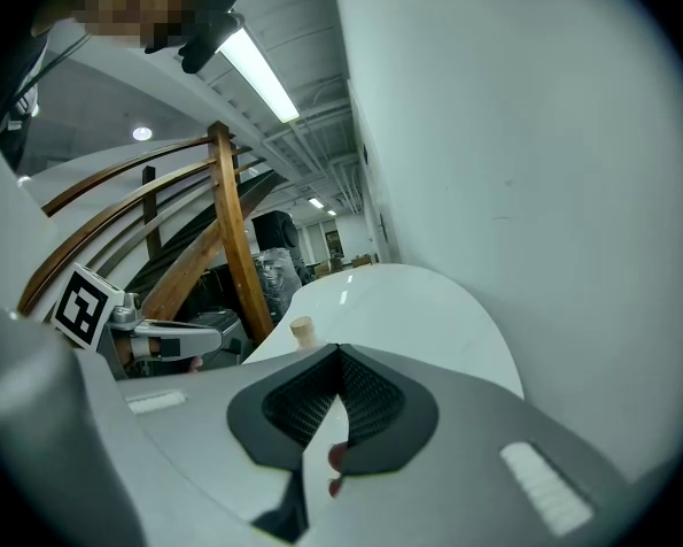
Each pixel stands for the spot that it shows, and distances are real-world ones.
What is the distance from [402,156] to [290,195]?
3.122 meters

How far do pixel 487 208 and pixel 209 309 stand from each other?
1549mm

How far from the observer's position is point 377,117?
0.681 m

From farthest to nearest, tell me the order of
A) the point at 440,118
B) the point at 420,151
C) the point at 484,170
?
the point at 420,151, the point at 440,118, the point at 484,170

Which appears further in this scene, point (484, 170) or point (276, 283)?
point (276, 283)

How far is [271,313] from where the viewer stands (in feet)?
5.789

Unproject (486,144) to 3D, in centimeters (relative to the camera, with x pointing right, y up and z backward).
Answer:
(22.8, 19.8, -18.7)

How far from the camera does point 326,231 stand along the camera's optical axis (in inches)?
163.69

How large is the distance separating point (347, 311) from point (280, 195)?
340.5cm

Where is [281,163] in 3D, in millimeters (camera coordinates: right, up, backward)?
(-855, 1561, -2167)

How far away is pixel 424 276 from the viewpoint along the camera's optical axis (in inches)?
22.70

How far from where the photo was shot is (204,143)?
0.988 m

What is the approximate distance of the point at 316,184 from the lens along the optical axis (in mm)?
3116

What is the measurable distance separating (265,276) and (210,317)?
2.535 feet

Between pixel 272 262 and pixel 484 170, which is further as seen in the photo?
pixel 272 262

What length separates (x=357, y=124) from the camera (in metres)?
1.325

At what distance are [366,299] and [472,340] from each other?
0.333 metres

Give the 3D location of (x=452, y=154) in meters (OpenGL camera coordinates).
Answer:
(0.234, 0.244, -0.284)

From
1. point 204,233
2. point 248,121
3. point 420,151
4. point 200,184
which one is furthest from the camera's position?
point 200,184

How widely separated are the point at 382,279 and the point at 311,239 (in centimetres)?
367.3

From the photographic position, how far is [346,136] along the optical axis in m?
1.960

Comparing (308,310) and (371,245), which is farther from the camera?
(371,245)

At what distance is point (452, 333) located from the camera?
0.855ft
